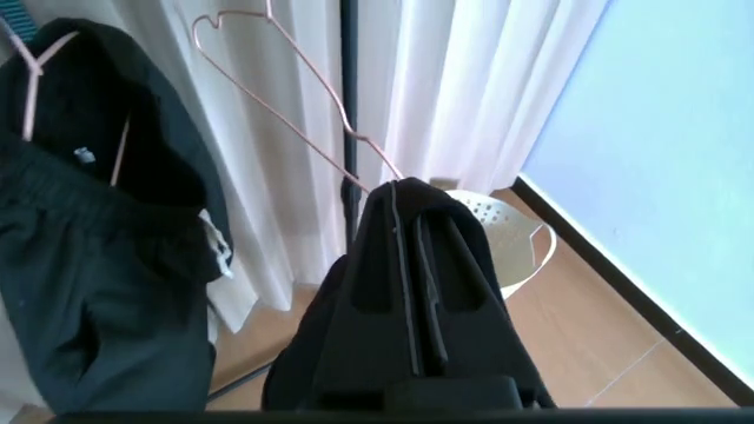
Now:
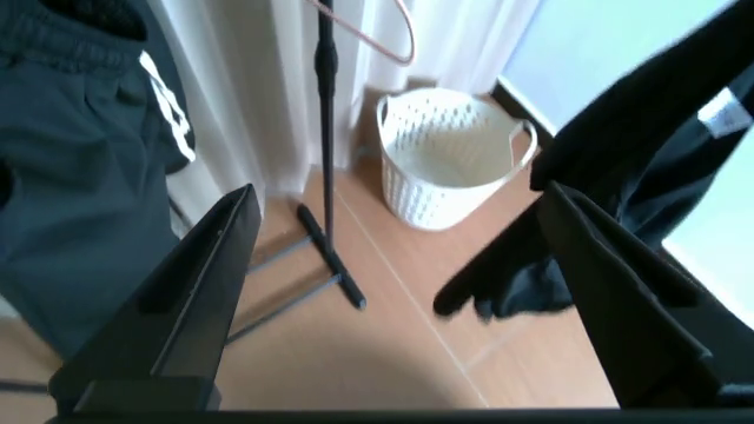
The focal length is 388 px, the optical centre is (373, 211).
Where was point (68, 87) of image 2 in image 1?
[143, 250]
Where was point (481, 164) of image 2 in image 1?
[504, 259]
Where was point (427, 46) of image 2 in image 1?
[447, 150]
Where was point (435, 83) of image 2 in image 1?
[456, 182]
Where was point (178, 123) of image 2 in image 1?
[222, 251]
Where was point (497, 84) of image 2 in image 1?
[518, 180]
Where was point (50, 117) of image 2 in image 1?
[127, 277]
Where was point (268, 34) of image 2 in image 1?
[302, 157]
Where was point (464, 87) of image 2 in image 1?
[485, 184]
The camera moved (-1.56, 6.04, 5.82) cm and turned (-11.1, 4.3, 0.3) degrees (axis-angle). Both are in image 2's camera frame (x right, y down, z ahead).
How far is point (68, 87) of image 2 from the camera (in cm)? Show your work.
Match in image 1: (143, 250)
Lens distortion: small
With the camera's turn undone = (143, 250) rotated by (11.1, -4.3, -0.3) degrees = (102, 176)
Disparity in y = 176 − 87 = 89 px
Pixels from centre = 176 − 211 = -35 px
Depth = (focal length × move down − pixels from centre × move ahead) ÷ disparity = (388 × 6.04 − (-35) × 5.82) ÷ 89 = (2343.52 − (-203.7)) ÷ 89 = 2547.22 ÷ 89 = 28.6 cm
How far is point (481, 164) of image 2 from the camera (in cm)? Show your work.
Match in image 1: (504, 259)
Lens distortion: small
With the camera's turn undone = (504, 259) rotated by (11.1, -4.3, -0.3) degrees = (472, 183)
Disparity in y = 183 − 164 = 19 px
Pixels from centre = 183 − 211 = -28 px
Depth = (focal length × move down − pixels from centre × move ahead) ÷ disparity = (388 × 6.04 − (-28) × 5.82) ÷ 19 = (2343.52 − (-162.96)) ÷ 19 = 2506.48 ÷ 19 = 131.9 cm
